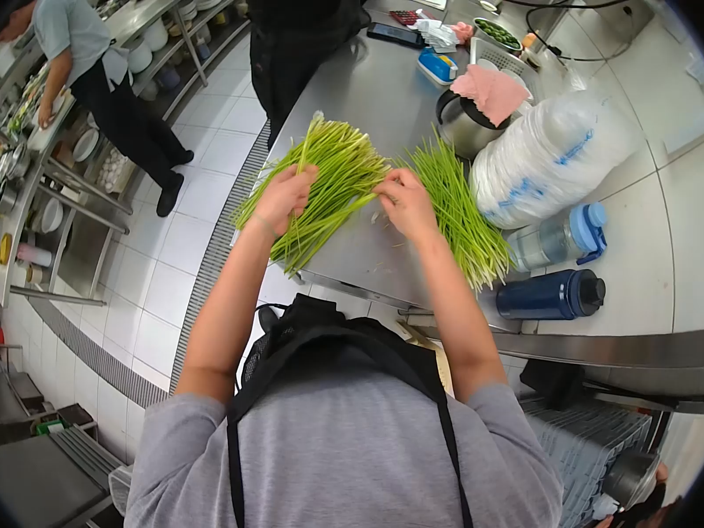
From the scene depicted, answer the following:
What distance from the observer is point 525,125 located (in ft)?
0.87

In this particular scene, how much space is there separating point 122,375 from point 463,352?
1.89 m

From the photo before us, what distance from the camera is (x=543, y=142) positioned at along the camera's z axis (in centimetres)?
24.0

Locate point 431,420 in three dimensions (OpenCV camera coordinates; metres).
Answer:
(0.073, 0.140, 0.206)

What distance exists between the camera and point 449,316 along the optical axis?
14.23 inches

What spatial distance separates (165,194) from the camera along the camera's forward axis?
128.1 centimetres

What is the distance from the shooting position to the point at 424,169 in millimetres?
487

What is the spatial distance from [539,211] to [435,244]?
0.618ft

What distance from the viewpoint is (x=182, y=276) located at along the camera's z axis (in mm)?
1264

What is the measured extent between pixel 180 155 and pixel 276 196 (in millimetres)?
1534

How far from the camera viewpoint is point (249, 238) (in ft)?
1.02

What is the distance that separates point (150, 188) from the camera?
53.32 inches

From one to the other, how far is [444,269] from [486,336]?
0.369ft

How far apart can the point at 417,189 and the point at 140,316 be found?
158.7 centimetres

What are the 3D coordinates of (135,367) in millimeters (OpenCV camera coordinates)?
(-1276, 623, 1138)

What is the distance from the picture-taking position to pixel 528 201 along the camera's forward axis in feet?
1.14

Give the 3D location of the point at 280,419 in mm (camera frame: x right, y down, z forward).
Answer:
(-58, 130, 192)
